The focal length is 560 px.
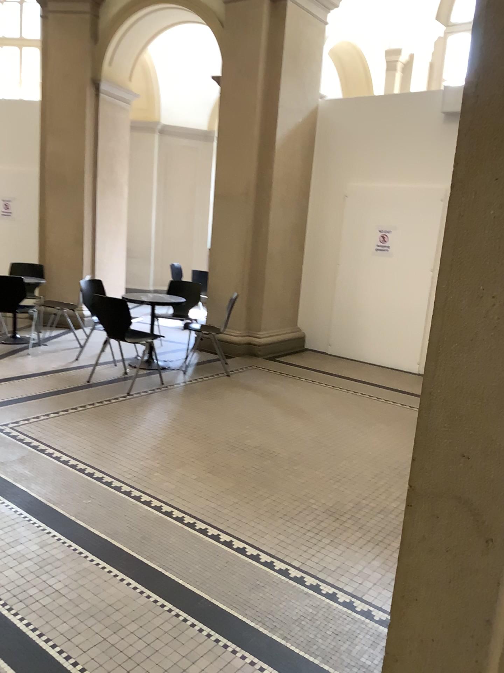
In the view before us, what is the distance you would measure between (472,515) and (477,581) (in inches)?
4.5

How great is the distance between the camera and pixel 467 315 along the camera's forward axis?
0.91 m

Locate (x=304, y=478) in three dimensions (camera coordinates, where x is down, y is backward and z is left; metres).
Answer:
(0.88, -3.42, -0.31)

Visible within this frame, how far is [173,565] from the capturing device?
244cm

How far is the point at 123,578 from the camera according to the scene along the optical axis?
2328 mm

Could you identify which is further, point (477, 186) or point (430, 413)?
point (430, 413)

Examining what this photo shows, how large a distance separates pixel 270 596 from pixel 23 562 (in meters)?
1.06

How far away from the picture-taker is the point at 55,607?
212 centimetres

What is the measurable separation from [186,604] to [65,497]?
1076 millimetres

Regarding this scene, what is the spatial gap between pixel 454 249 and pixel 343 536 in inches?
86.2

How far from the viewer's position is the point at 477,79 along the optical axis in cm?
87

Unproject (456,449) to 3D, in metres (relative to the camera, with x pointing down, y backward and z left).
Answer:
(0.19, -0.95, -0.34)

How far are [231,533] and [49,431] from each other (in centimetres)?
174

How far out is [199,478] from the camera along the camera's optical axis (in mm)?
3311

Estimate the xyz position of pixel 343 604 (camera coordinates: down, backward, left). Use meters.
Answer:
(1.09, -2.26, -0.37)

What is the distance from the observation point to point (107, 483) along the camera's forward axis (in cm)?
314

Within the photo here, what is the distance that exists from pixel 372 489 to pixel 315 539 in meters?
0.74

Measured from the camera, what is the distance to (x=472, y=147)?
2.90 ft

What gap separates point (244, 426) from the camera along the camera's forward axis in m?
4.26
